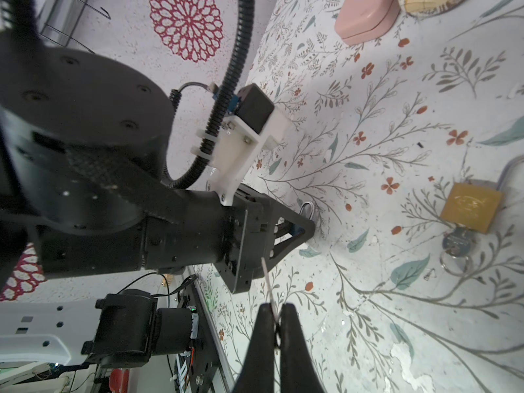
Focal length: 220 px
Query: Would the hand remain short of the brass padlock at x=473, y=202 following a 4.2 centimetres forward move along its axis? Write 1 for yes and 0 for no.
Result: 1
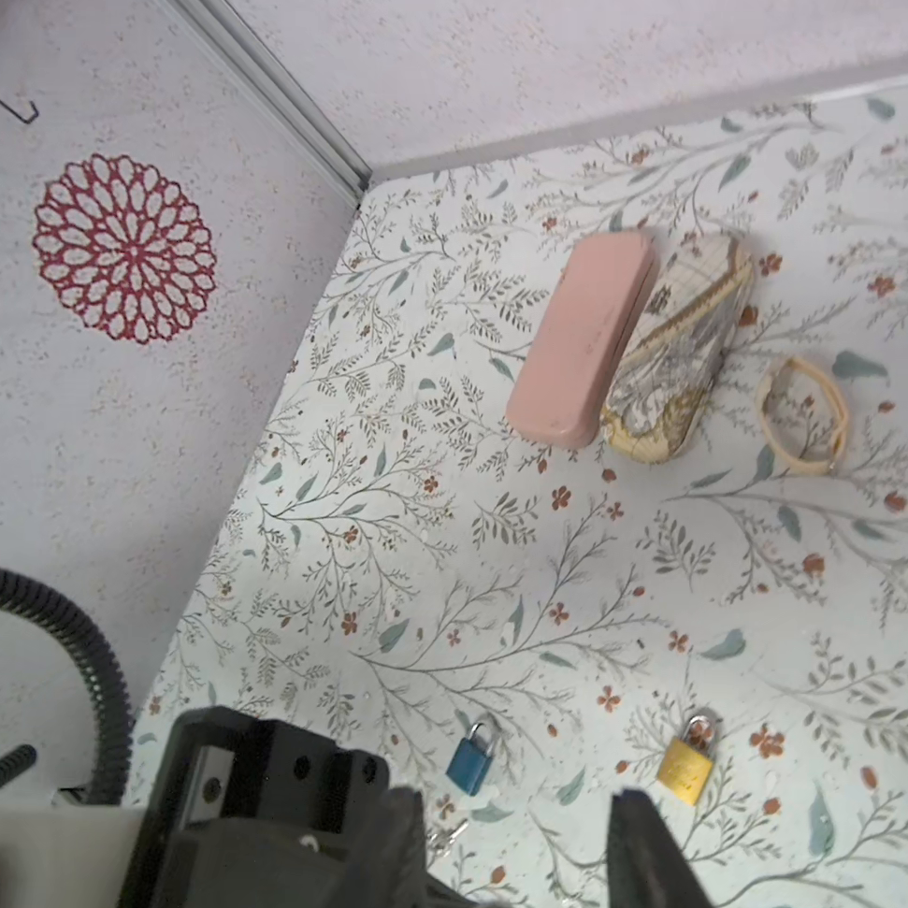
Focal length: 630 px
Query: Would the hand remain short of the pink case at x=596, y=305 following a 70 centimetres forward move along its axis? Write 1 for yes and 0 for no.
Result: 0
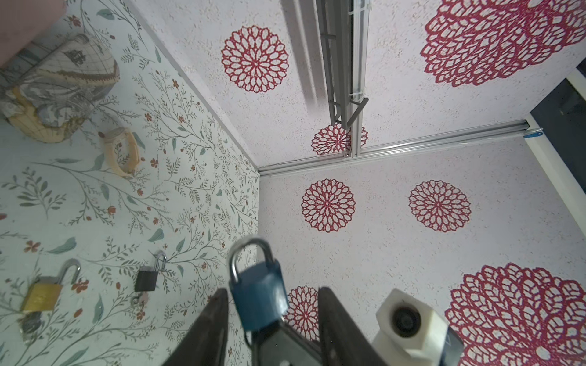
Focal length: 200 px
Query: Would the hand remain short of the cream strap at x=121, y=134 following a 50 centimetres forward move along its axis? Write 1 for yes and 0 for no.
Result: 0
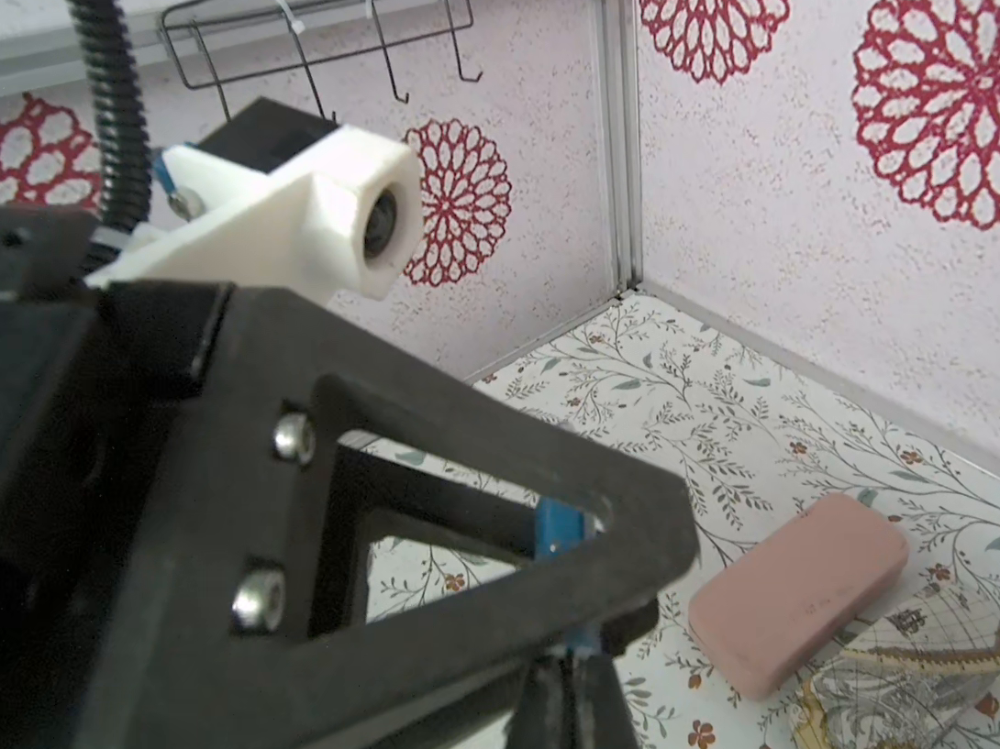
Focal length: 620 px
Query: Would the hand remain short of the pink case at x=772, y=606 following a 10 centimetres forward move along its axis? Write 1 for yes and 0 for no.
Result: 1
